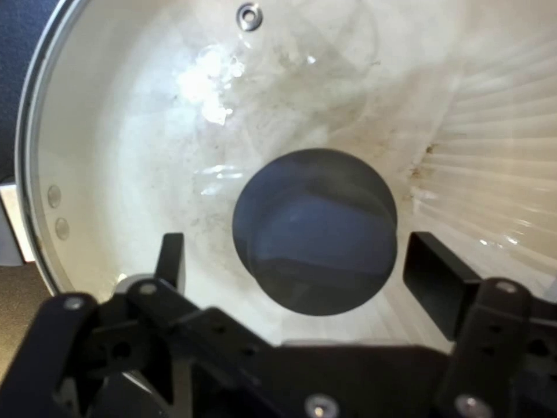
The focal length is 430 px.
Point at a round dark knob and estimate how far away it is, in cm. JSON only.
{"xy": [317, 223], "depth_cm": 14.7}
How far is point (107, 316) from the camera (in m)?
0.112
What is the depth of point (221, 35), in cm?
23.7
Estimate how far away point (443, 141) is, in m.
0.250
